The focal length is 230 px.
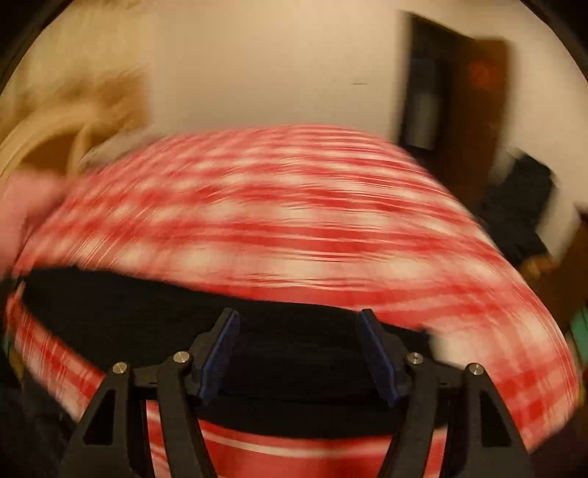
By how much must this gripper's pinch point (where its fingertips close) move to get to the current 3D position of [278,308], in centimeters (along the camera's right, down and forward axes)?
(-2.3, 3.1, 14.0)

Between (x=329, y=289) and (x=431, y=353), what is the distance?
0.510 feet

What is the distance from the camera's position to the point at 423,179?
69.4 cm

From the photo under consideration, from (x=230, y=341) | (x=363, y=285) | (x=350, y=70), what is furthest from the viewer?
(x=350, y=70)

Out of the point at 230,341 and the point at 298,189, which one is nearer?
the point at 230,341

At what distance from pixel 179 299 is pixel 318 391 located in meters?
0.216

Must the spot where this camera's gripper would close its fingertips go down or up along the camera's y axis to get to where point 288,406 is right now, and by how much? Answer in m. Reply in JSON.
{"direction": "down", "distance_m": 0.105}

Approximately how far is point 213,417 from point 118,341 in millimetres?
171

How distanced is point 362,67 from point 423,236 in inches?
87.32

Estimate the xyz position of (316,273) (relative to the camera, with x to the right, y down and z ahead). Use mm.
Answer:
(29, 29, 329)

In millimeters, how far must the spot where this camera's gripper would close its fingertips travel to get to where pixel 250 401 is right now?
124

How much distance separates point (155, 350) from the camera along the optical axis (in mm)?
213

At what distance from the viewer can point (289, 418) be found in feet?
0.540

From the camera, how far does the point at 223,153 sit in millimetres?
832

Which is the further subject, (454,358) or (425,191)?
(425,191)

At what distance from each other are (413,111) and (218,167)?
3658mm

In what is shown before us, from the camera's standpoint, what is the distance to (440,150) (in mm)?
2276

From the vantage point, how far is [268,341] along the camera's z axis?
23.1 centimetres

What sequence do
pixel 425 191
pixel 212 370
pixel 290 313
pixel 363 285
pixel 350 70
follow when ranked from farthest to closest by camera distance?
pixel 350 70, pixel 425 191, pixel 363 285, pixel 290 313, pixel 212 370

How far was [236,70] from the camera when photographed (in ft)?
5.296

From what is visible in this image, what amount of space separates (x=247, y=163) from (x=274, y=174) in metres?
0.152

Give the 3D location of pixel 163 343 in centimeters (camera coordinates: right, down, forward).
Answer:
(-15.9, 10.8, 22.1)

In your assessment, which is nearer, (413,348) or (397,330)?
(413,348)

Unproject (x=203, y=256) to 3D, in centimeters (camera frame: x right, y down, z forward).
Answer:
(-15.7, 0.5, 36.0)

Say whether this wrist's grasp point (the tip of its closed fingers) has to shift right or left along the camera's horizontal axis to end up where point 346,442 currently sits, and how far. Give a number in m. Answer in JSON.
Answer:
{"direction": "right", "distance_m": 0.045}

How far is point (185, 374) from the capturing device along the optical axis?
2.54 inches

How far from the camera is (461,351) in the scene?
0.176 meters
